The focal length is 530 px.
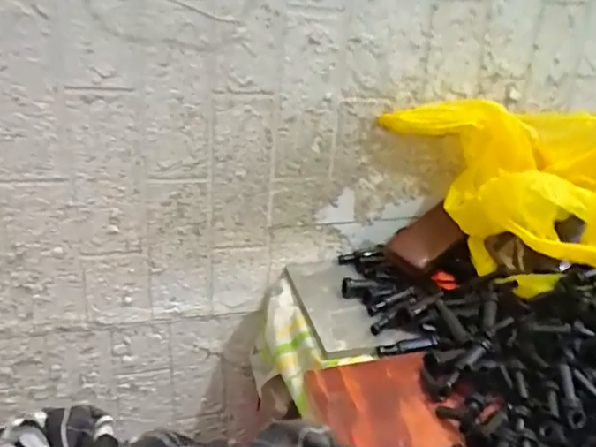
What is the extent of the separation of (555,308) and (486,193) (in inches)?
5.78

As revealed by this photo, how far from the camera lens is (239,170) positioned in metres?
0.663

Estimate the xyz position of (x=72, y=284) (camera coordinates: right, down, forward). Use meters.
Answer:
(-0.286, 0.078, 0.677)

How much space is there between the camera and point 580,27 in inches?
27.12

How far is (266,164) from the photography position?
66.5 centimetres

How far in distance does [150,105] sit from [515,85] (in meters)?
0.472

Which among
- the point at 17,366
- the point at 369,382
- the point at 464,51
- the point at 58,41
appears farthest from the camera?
the point at 17,366

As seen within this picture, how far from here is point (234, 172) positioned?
0.657 m

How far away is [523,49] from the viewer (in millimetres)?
678

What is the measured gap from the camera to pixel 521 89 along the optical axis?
0.702 m

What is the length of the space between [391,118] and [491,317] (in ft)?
0.841

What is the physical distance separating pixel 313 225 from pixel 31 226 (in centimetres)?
34.6

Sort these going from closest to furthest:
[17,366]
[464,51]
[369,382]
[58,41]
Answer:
[369,382]
[58,41]
[464,51]
[17,366]

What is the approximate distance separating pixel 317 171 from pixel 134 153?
22.8 centimetres

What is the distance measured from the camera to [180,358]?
759 mm

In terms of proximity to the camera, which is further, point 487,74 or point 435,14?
point 487,74

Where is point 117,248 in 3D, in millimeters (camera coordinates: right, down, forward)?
(-227, 32, 672)

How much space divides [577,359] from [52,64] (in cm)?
61.0

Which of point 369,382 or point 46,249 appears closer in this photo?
point 369,382

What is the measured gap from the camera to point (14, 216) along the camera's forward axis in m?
0.621

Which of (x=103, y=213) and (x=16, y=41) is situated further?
(x=103, y=213)

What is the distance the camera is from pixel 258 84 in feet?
2.027

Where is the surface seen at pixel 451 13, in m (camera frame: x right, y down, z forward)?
(0.179, -0.243, 0.605)
